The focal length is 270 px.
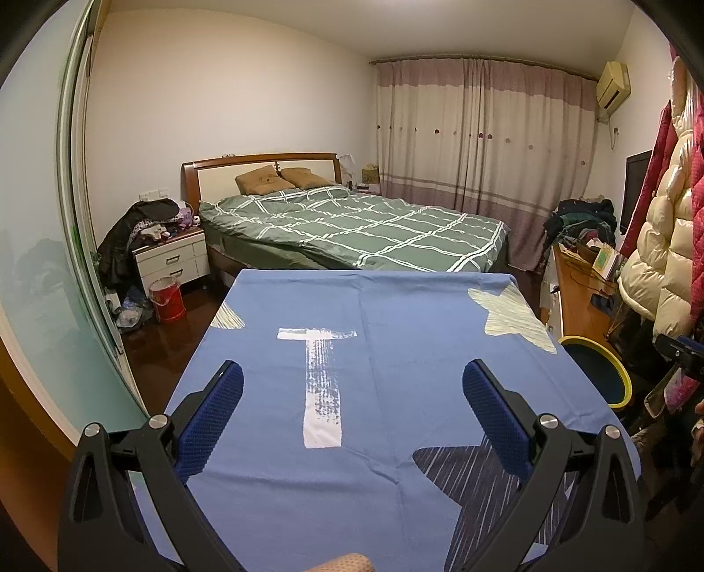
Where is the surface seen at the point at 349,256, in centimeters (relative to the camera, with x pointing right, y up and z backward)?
(-0.1, 14.9, -116.5)

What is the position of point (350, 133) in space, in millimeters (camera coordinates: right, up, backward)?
(20, 2052, -3131)

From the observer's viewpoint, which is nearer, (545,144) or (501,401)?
(501,401)

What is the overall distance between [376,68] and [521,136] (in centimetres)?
219.0

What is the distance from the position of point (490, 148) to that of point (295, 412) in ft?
10.754

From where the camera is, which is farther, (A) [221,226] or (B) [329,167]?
(B) [329,167]

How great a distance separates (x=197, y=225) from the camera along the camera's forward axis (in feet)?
6.187

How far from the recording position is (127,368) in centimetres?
110.7

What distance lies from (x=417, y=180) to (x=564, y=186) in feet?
6.108

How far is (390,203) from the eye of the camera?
7.804 ft

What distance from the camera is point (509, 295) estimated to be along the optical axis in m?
0.524

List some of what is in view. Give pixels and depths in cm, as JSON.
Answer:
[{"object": "green checked cover", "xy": [361, 225], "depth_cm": 168.5}, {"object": "blue cloth", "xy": [396, 352], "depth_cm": 37.5}, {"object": "white nightstand", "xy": [172, 260], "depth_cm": 166.0}, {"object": "red bucket", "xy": [167, 299], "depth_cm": 151.7}]

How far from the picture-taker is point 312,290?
19.94 inches

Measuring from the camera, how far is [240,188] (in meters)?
2.209

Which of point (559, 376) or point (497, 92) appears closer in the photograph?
point (559, 376)

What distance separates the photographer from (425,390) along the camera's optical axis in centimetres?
31.1

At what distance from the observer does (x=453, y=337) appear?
41.0 cm

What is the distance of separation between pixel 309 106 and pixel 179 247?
6.905 ft
